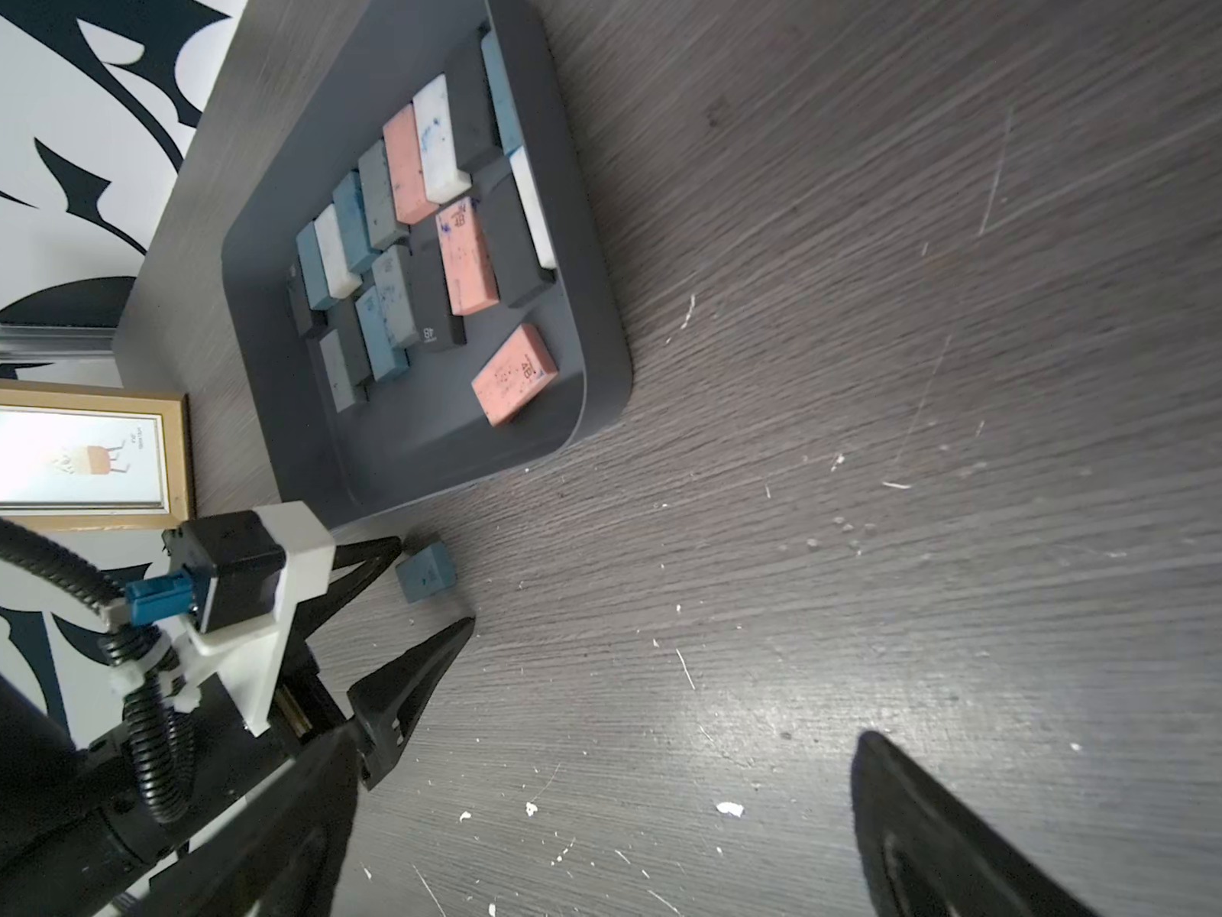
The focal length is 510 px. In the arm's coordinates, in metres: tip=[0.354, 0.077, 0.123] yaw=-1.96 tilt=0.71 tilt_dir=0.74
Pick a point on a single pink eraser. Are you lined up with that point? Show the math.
Single pink eraser: pixel (514, 374)
Going straight down, the gripper lands at: (813, 569)
Error right in the picture ≈ -0.134 m
Error up in the picture ≈ 0.062 m
Picture right, in the arm's axes = (cos(yaw), sin(yaw)) = (cos(-1.96), sin(-1.96)) = (-0.379, -0.925)
Picture up, in the arm's axes = (-sin(yaw), cos(yaw)) = (0.925, -0.379)
Move = error right × picture right + error up × picture up = -0.134 × (-0.379, -0.925) + 0.062 × (0.925, -0.379) = (0.108, 0.100) m
New position = tip + move = (0.354, 0.077) + (0.108, 0.100) = (0.462, 0.177) m
Length of the move = √(0.108² + 0.100²) = 0.147 m
Lined up (within 0.02 m)? 0.147 ≥ 0.02, so no
